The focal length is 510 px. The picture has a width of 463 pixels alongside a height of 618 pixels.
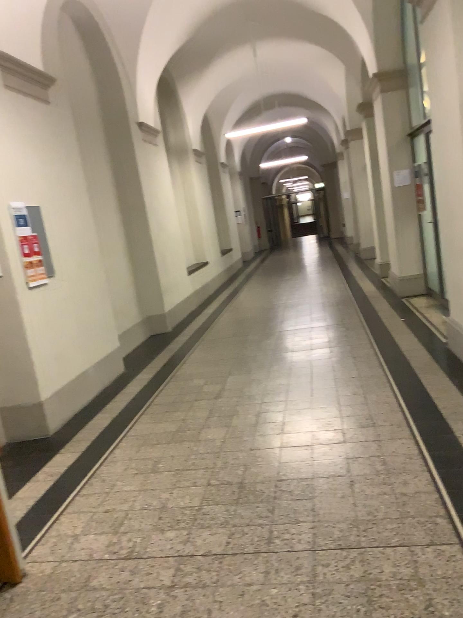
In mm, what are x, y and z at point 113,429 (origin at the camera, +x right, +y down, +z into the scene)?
(-918, 998, 4012)

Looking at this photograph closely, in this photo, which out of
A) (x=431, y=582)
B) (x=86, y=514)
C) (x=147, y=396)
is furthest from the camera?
(x=147, y=396)

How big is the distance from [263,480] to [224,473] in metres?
0.27

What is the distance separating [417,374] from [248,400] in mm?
1324

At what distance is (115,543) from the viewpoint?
2.51 meters

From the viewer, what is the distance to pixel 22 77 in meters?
4.22

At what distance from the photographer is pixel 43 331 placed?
418cm

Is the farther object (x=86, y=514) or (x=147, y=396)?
(x=147, y=396)

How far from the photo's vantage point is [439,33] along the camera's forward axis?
3852 mm

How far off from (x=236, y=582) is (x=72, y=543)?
94 centimetres

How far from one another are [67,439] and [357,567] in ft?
8.50

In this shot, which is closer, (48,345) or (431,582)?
(431,582)

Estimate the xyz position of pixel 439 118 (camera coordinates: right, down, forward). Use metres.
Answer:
(1.72, -1.51, 4.21)

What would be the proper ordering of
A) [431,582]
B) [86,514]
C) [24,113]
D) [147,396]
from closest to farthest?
[431,582]
[86,514]
[24,113]
[147,396]

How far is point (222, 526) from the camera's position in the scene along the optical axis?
8.24 ft

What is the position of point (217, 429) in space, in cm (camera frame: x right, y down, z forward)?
(-10, 92, 370)

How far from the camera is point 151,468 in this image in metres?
3.25

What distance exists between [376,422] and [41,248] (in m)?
2.94

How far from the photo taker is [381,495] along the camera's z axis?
2.56 meters

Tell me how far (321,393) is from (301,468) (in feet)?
3.86

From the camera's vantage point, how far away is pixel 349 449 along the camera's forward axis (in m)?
3.09

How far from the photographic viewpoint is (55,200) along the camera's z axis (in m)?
4.57

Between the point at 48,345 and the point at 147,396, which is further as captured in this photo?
the point at 147,396
